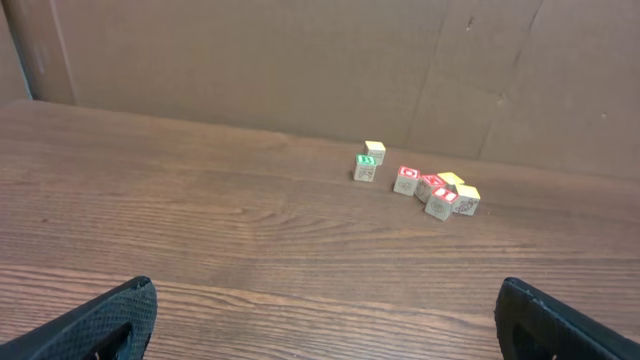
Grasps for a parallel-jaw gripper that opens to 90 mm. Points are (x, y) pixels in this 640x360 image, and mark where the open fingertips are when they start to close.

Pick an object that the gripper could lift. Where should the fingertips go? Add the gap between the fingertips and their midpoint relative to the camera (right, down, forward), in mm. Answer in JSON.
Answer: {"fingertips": [[349, 165], [379, 181]], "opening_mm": 57, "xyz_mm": [66, -13, 503]}

